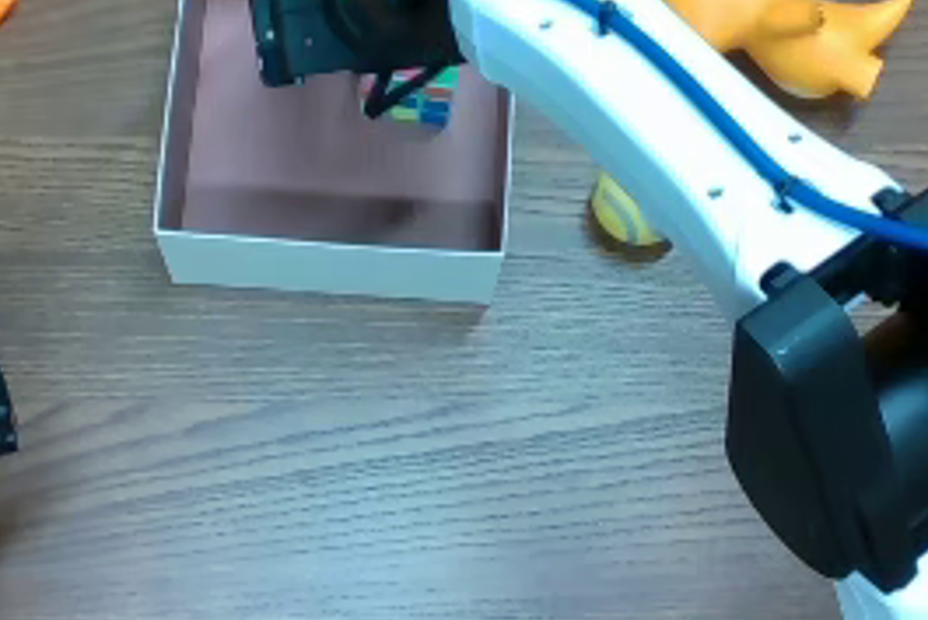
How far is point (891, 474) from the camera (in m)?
0.528
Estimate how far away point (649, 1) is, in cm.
57.1
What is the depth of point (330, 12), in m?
0.764
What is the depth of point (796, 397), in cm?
48.7
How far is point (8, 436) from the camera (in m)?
0.744
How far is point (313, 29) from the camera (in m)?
0.777
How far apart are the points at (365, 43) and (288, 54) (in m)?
0.040
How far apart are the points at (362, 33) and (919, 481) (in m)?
0.336
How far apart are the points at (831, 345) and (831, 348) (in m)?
0.001
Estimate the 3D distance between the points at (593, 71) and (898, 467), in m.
0.167
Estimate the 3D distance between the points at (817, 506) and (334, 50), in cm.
35.3
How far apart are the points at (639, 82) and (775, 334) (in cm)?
10.8
